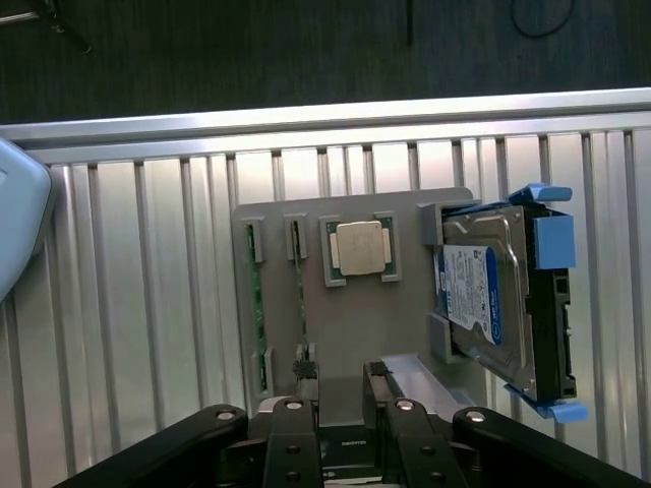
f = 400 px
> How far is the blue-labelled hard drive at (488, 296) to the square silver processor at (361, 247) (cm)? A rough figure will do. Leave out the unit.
12
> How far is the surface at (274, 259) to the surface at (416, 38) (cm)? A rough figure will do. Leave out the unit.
115
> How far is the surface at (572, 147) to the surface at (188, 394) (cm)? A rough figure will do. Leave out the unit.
41
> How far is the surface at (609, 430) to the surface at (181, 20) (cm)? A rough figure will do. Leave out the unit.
138
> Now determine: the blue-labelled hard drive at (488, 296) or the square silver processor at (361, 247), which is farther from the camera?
square silver processor
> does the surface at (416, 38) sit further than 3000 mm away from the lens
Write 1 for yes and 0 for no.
0
